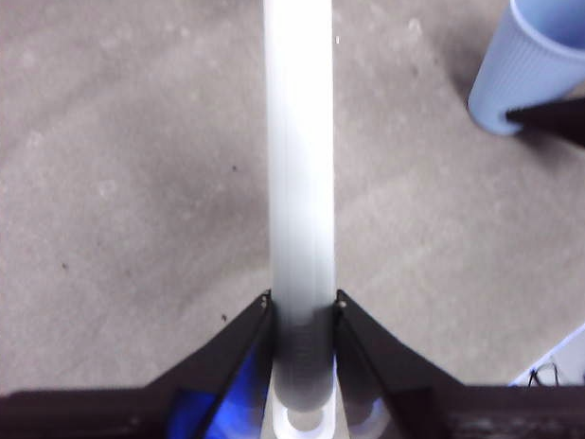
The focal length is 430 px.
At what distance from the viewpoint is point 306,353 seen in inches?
4.60

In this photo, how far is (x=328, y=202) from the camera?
0.115 meters

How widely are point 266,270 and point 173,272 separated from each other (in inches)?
2.68

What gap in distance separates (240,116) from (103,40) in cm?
14.3

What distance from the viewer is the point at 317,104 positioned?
0.361 feet

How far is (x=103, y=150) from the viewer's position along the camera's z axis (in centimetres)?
34.9

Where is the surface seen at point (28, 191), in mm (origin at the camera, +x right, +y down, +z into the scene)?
(-201, -21, 335)

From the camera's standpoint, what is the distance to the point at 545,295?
32.9 centimetres

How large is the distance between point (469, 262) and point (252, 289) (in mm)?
170

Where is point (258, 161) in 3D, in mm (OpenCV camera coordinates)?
(-28, -48, 354)

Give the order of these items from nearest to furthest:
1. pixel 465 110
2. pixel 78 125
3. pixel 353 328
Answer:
pixel 353 328
pixel 78 125
pixel 465 110

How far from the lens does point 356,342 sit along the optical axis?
97 millimetres

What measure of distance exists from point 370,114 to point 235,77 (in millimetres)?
123

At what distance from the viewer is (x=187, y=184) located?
34.4 cm

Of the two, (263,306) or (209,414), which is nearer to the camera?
(209,414)

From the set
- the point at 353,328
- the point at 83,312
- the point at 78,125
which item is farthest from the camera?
the point at 78,125

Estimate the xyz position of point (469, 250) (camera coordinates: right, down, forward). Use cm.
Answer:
(14.1, 2.4, 33.8)

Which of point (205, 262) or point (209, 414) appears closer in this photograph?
point (209, 414)

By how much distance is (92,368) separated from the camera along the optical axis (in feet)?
0.973

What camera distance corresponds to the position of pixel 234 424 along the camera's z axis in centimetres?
8.8

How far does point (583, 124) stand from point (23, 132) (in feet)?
1.382

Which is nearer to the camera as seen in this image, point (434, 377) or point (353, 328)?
point (434, 377)
